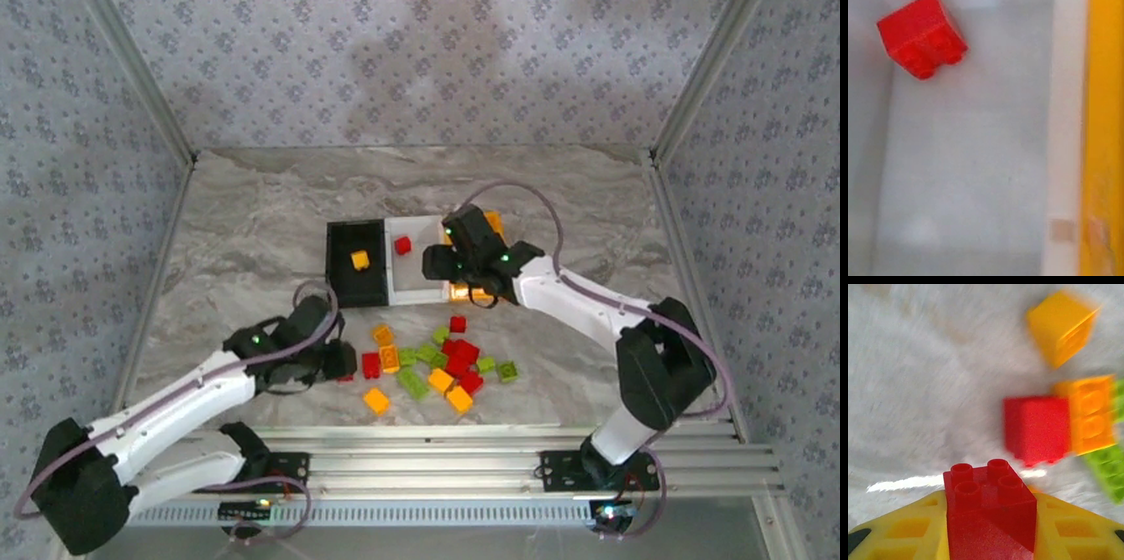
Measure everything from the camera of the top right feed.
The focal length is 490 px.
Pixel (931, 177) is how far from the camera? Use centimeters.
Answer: Pixel (931, 177) has a depth from the camera of 23.8 cm.
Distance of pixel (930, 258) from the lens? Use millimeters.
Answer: Measured from the camera, pixel (930, 258) is 229 mm away.
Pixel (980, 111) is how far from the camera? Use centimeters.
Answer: Relative to the camera, pixel (980, 111) sits at a depth of 23.8 cm.
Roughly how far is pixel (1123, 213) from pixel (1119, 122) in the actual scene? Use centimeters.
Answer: A string stretched from pixel (1123, 213) to pixel (1119, 122) would measure 3.2 cm.
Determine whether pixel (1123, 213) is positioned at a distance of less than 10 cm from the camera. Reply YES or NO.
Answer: NO
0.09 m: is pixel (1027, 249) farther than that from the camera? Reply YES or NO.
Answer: YES
